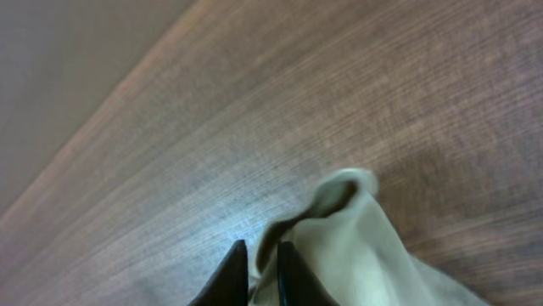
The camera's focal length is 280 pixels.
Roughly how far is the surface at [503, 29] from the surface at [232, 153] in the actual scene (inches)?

5.6 inches

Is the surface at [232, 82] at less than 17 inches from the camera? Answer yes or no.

yes

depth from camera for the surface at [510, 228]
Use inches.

3.9 inches

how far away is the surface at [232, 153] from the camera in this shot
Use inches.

6.9 inches

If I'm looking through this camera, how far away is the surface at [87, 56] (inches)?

8.9 inches

